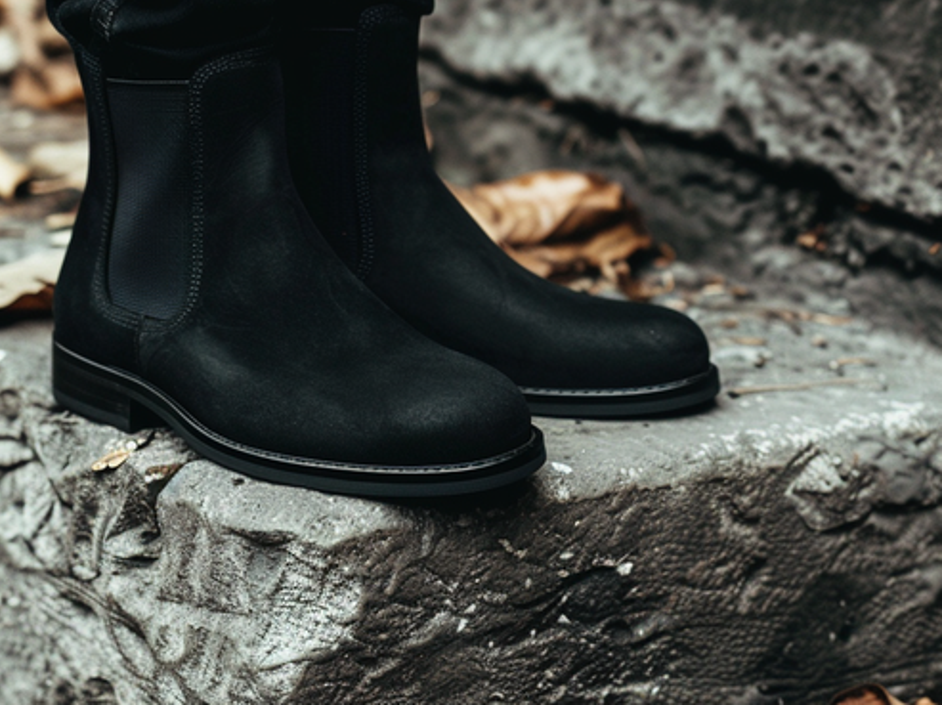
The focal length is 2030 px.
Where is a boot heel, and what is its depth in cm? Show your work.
Location: (98, 396)
Opposite edges: (54, 367), (155, 427)
Size in pixels = √((155 - 54)² + (427 - 367)²) = 117 px
True size ≈ 6.3 cm
Depth = focal length · true size / size in pixels = 2030 · 6.3 / 117 = 109.3 cm
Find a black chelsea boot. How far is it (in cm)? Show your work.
Location: (253, 306)
Opposite edges: (73, 42), (455, 493)
Size in pixels = √((455 - 73)² + (493 - 42)²) = 591 px
True size ≈ 30.4 cm
Depth = focal length · true size / size in pixels = 2030 · 30.4 / 591 = 104.4 cm
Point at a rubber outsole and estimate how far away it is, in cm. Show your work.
Location: (268, 465)
Opposite edges: (54, 392), (528, 476)
Size in pixels = √((528 - 54)² + (476 - 392)²) = 481 px
True size ≈ 24.3 cm
Depth = focal length · true size / size in pixels = 2030 · 24.3 / 481 = 102.6 cm
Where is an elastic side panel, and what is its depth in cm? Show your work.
Location: (149, 197)
Opposite edges: (149, 83), (151, 316)
Size in pixels = √((151 - 149)² + (316 - 83)²) = 233 px
True size ≈ 12.2 cm
Depth = focal length · true size / size in pixels = 2030 · 12.2 / 233 = 106.3 cm
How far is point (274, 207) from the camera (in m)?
1.05
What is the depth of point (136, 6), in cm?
102.1
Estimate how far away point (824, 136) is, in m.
1.33
